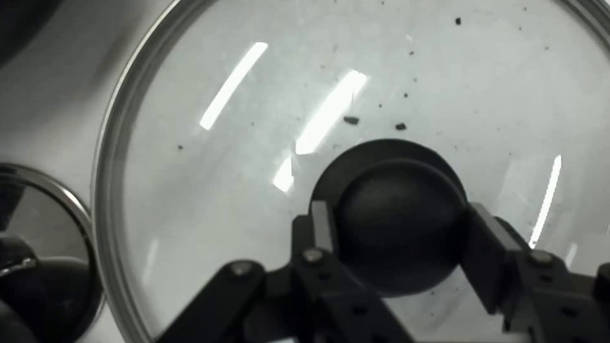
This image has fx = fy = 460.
1. please estimate depth for pixel [16, 293]
22.3cm
2. If I'm looking through this camera, how far away is pixel [25, 323]?
22.3cm
3. How long would a straight line from pixel [563, 256] to pixel [102, 197] be?
20.6cm
4. How far away from the viewer does pixel [102, 197] sit?
21.3cm
